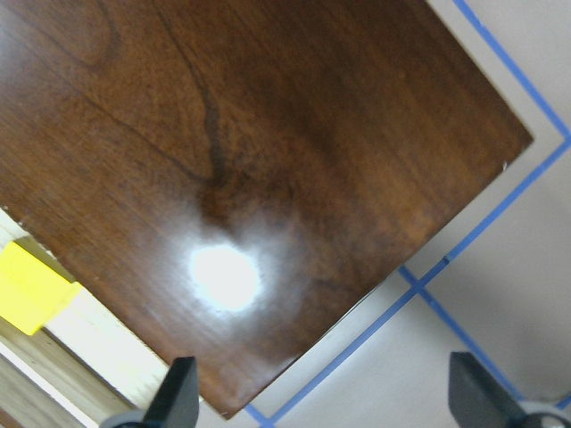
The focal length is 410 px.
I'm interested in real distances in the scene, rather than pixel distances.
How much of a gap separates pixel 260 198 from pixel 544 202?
0.40 metres

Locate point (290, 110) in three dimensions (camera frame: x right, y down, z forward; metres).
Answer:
(0.001, -0.061, 0.241)

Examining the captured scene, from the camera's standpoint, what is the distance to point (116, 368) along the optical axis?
346 mm

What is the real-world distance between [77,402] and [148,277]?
0.14 meters

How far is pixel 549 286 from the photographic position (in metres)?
0.50

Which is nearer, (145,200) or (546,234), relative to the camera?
(145,200)

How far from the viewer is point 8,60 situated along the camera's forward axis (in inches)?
8.93

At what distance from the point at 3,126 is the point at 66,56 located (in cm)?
5.3

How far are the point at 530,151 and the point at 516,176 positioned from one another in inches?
1.32

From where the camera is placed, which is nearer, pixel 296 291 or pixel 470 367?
pixel 470 367

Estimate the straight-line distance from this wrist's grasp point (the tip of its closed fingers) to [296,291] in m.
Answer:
0.10

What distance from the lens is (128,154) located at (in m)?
0.24

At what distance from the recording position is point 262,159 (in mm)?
243

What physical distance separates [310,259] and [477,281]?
12.60 inches

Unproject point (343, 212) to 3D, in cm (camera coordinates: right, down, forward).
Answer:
(3.4, -0.2, 25.1)

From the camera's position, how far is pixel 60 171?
23.6 cm

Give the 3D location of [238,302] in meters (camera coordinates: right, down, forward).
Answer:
(-0.030, 0.053, 0.253)

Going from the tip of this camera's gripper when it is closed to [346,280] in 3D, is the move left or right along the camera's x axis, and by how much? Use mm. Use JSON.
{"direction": "right", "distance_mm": 24}

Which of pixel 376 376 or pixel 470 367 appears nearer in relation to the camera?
pixel 470 367

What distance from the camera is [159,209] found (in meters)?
0.24

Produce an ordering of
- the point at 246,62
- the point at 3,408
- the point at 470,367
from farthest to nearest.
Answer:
1. the point at 3,408
2. the point at 246,62
3. the point at 470,367

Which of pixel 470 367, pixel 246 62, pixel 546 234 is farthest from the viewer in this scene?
pixel 546 234

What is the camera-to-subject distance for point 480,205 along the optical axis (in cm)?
47.8

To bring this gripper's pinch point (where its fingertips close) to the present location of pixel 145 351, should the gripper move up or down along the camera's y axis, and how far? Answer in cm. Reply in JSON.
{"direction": "down", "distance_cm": 5.6}

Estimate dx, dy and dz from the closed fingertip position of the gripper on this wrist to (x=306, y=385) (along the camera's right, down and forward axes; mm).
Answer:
(9, 144, 330)

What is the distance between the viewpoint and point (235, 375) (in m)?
0.26

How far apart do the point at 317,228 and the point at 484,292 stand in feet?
1.09
